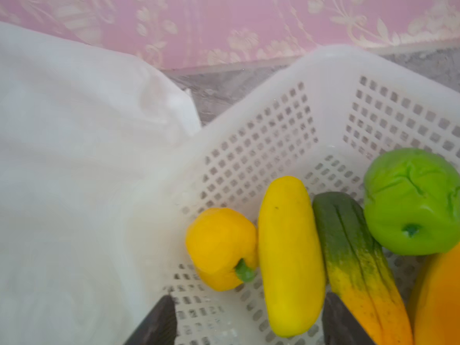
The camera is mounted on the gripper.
<question>Suppose the picture is spun 180°: on which side of the long glossy yellow toy fruit at column 293, row 272 does the green pepper at column 414, row 186 land, left or right? Return JSON.</question>
<answer>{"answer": "left"}</answer>
<question>From the camera's view, would pushing the green pepper at column 414, row 186 on its left side make it slide toward the long glossy yellow toy fruit at column 293, row 272? Return JSON.</question>
<answer>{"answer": "no"}</answer>
